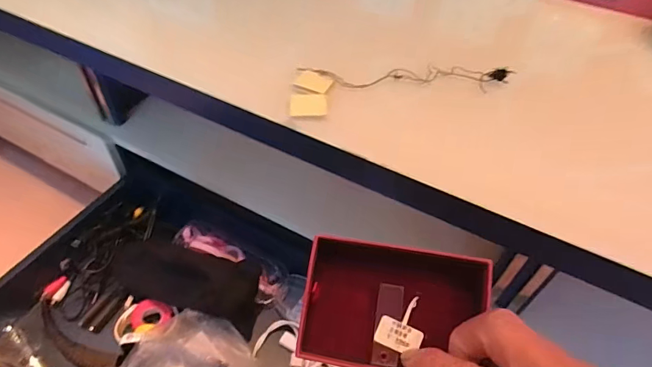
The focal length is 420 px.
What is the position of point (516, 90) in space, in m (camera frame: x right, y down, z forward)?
(0.258, -0.126, 0.582)

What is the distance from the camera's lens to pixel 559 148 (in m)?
0.61

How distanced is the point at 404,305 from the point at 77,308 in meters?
0.50

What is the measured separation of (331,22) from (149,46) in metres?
0.44

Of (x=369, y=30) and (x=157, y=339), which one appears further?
(x=369, y=30)

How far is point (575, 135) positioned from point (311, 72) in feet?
1.32

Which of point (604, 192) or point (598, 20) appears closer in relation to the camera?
point (598, 20)

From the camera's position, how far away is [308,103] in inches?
14.78

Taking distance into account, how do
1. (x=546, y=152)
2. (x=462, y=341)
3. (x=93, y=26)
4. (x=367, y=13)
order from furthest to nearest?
1. (x=93, y=26)
2. (x=367, y=13)
3. (x=546, y=152)
4. (x=462, y=341)

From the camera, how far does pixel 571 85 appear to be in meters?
0.56

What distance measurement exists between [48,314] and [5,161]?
0.54 metres

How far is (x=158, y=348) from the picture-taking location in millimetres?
487

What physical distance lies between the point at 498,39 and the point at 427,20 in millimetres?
110

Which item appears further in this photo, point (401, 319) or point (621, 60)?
point (621, 60)

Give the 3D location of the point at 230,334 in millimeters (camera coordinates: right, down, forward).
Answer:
(-119, 188, 517)

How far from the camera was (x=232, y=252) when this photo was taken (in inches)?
22.95

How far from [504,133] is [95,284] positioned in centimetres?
60.9

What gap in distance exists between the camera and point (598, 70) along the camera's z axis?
1.761ft

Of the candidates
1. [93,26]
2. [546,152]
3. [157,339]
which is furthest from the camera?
[93,26]

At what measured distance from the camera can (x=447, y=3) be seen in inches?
24.96

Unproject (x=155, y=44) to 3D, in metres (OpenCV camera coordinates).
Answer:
(-0.373, -0.304, 0.918)

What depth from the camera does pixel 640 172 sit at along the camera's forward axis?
24.99 inches

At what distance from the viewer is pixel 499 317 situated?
0.644 feet
